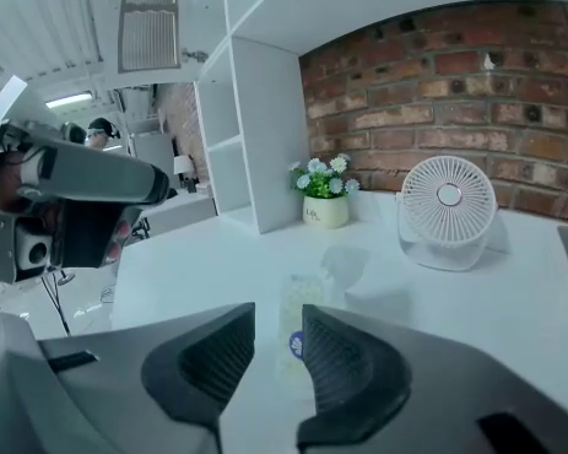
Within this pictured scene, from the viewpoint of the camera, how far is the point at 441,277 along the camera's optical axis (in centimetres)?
24.6

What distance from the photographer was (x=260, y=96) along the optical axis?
1.314 ft

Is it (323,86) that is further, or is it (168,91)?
(168,91)

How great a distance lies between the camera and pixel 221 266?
0.374 meters

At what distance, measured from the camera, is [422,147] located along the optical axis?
376 mm

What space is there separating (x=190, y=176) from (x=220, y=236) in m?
1.640

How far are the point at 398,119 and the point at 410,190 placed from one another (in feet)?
0.868

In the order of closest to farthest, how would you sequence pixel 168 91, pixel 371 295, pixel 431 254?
pixel 371 295 < pixel 431 254 < pixel 168 91

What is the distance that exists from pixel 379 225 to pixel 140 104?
15.254ft

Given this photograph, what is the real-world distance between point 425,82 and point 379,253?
1.373ft

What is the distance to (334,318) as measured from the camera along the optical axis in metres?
0.090

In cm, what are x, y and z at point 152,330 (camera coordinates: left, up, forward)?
(5.4, -4.3, 6.2)

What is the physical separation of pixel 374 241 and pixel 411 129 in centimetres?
30.0

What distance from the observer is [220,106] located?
579 mm

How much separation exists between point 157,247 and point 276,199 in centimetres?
38.8

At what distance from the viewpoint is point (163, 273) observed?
0.367 metres

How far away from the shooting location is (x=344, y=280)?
29.4 centimetres

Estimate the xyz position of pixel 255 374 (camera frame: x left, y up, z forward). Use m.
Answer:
(0.029, -0.157, 0.168)

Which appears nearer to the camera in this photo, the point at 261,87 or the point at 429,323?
the point at 429,323

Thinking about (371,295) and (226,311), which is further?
(371,295)

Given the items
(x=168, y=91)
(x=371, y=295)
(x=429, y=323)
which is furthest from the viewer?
(x=168, y=91)

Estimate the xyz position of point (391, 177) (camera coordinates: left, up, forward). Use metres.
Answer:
(-0.302, 0.136, 0.465)

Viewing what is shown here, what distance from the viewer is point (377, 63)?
0.359 m
